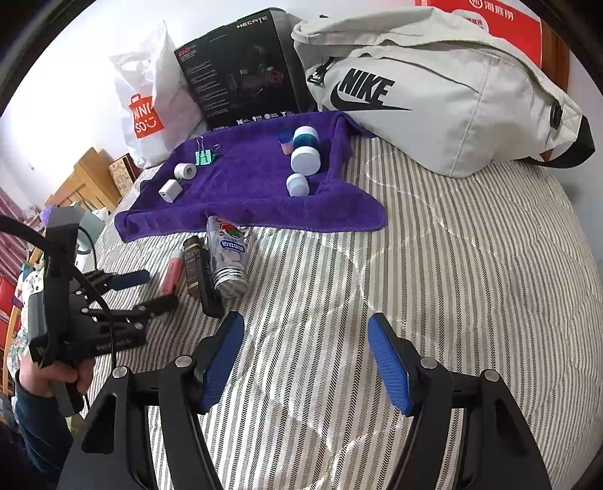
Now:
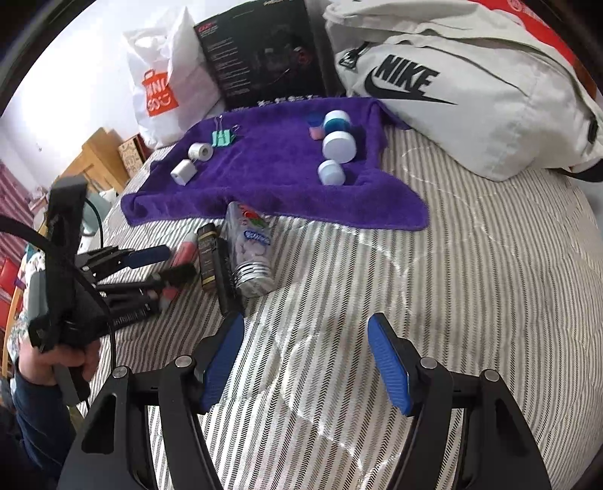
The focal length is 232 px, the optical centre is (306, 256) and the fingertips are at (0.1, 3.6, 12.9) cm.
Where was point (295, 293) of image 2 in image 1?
[266, 292]
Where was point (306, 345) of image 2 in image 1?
[275, 336]
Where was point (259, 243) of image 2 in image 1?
[235, 251]
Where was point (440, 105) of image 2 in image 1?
[396, 112]
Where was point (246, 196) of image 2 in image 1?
[224, 211]
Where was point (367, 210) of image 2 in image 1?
[328, 216]
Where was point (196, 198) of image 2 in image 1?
[181, 214]
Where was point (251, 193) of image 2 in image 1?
[229, 208]
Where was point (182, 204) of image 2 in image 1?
[170, 220]
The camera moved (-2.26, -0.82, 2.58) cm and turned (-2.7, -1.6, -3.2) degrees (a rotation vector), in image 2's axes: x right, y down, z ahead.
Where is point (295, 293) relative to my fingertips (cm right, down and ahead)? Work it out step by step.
In image 1: (266, 292)
Lens distortion: small
With the camera's turn undone = (266, 292) rotated by (2.7, 1.6, 3.2) degrees = (271, 279)
Disparity in x = 271 - 295 = -24 px
Pixels from centre = 271 - 306 = -35 px
Depth = (focal length * move right - pixels from centre * move ahead) / disparity = (232 * (-2.26) - (-35) * 2.58) / (-24) = (-524.32 - (-90.3)) / (-24) = -434.02 / (-24) = 18.1 cm
Right of the camera = (x - centre x) * depth / focal length = (295 - 306) * 18.1 / 232 = -0.9 cm
Down from the camera = (y - centre y) * depth / focal length = (293 - 256) * 18.1 / 232 = 2.9 cm
Offset = (right, down, depth) - fingertips = (-0.9, 2.9, 18.1) - (0.1, 3.6, 12.9) = (-1.0, -0.7, 5.2) cm
Between the fingers? no
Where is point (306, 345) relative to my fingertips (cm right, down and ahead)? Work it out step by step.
In image 1: (275, 336)
Lens distortion: small
With the camera's turn undone = (275, 336) rotated by (2.7, 1.6, 3.2) degrees = (278, 322)
Disparity in x = 278 - 306 = -28 px
Pixels from centre = 278 - 306 = -28 px
Depth = (focal length * move right - pixels from centre * move ahead) / disparity = (232 * (-2.26) - (-28) * 2.58) / (-28) = (-524.32 - (-72.24)) / (-28) = -452.08 / (-28) = 16.1 cm
Right of the camera ≈ 0.0 cm
Down from the camera ≈ 6.5 cm
Offset = (right, down, depth) - fingertips = (0.0, 6.5, 16.1) - (0.1, 3.6, 12.9) = (-0.1, 2.9, 3.2) cm
Between the fingers? no
